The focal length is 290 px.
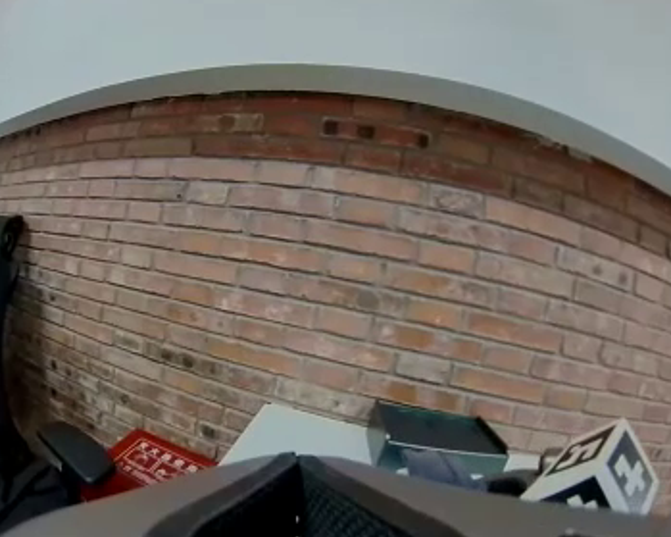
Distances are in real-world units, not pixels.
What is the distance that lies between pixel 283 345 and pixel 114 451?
526 mm

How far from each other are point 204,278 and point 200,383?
0.876 feet

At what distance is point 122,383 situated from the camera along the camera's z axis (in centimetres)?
65.6

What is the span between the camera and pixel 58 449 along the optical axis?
0.355 m

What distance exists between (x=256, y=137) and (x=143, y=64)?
0.320 m

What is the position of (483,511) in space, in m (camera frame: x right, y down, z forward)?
(0.043, 0.063, 0.059)

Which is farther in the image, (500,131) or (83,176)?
(83,176)

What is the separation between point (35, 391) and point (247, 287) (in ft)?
3.406

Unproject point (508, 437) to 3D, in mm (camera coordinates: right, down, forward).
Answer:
(411, 372, 561)

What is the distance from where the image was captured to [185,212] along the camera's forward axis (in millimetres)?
648

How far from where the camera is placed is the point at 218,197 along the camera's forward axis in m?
0.640

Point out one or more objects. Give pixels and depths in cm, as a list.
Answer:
- box [437,441]: 45.4 cm

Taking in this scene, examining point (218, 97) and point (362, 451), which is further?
point (218, 97)

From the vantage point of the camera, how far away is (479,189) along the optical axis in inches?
23.15

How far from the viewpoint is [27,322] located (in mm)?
707

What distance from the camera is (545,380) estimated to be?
560 millimetres

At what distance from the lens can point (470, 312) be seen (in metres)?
0.582

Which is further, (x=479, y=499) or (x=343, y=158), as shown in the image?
(x=343, y=158)
